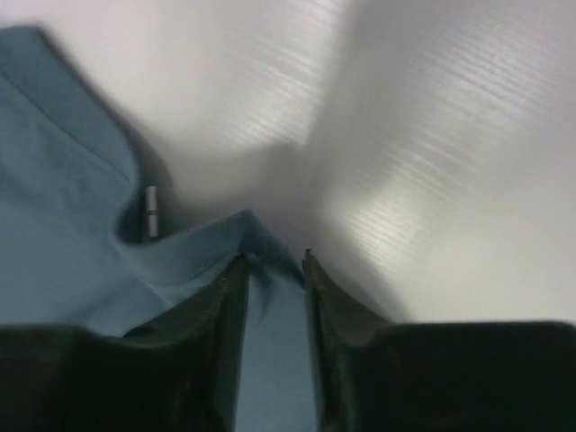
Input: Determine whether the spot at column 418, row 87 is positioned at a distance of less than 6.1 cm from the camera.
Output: No.
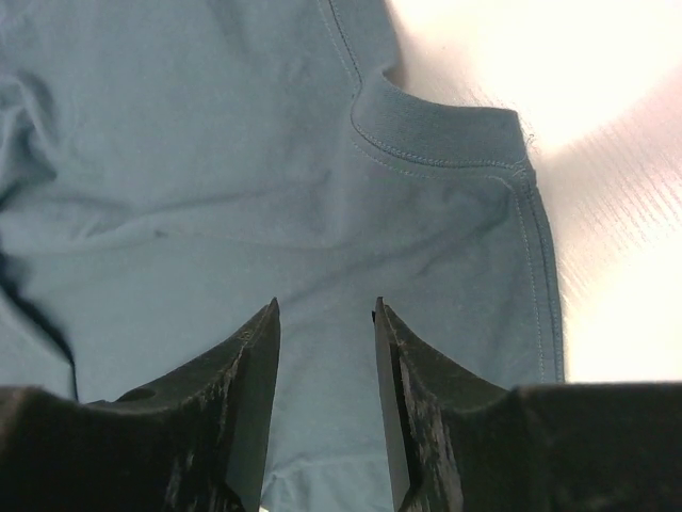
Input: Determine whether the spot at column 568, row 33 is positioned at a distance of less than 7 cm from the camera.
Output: No.
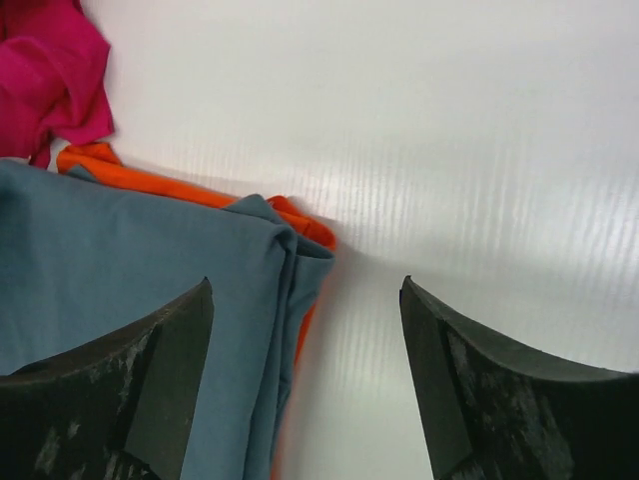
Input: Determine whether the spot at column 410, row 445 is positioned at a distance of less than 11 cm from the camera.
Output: No.
